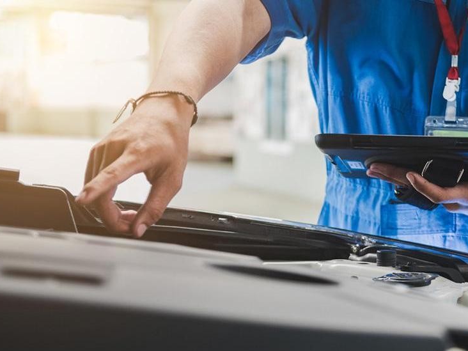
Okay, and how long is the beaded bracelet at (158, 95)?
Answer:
It comes to about 8.1 cm.
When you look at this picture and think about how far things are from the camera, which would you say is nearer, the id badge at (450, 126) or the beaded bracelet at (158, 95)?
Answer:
The beaded bracelet is closest.
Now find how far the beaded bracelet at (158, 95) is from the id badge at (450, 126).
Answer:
They're about 43.6 cm apart.
